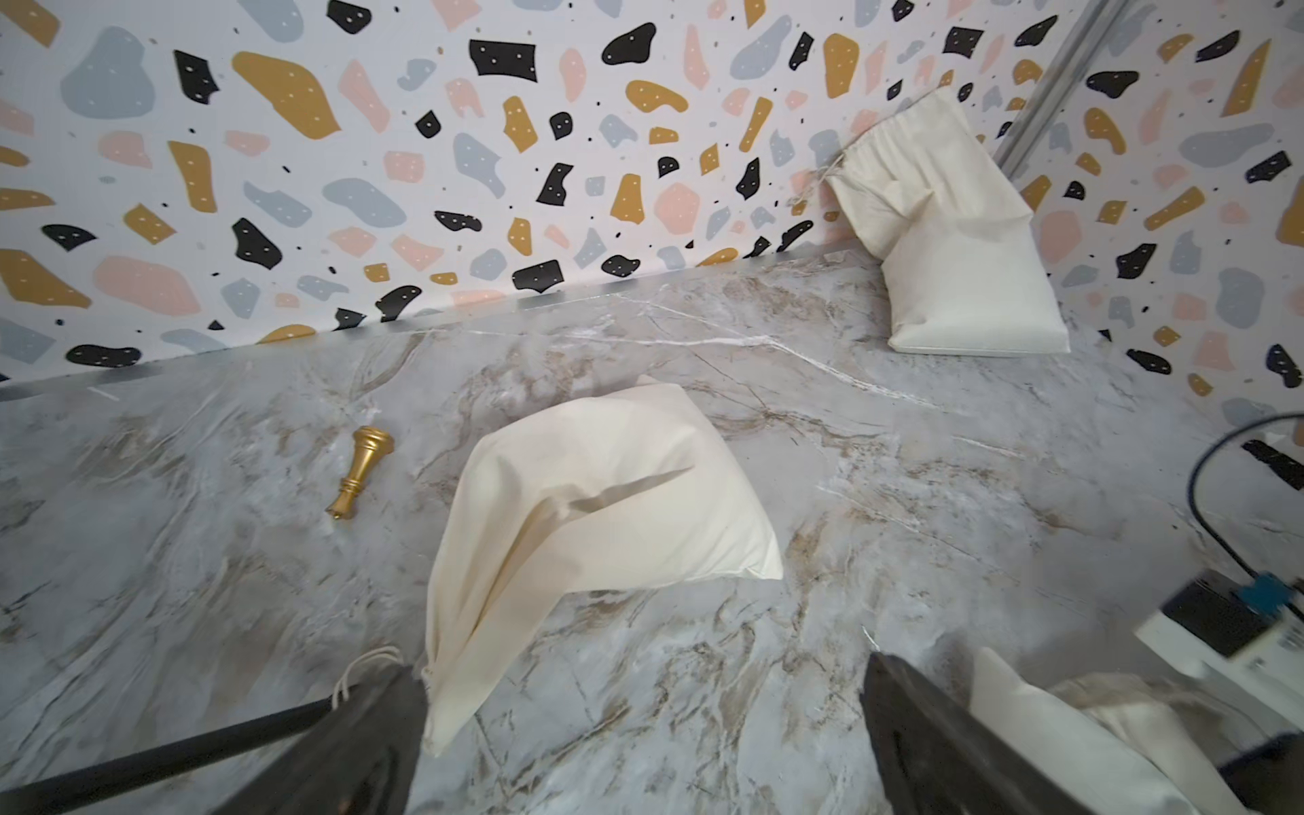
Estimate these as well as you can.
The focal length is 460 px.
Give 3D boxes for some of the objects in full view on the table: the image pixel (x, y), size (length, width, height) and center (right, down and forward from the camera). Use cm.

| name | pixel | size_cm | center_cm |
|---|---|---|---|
| gold chess piece | [371, 443] | [6.3, 2.3, 2.8] | [-22.6, 4.9, 34.5] |

